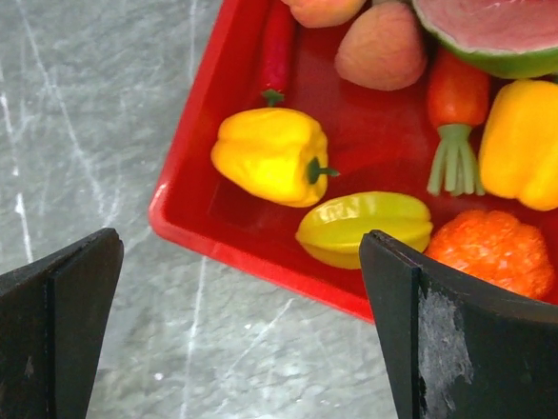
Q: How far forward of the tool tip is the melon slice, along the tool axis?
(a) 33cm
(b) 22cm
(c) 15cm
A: c
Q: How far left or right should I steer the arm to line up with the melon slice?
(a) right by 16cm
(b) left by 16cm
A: a
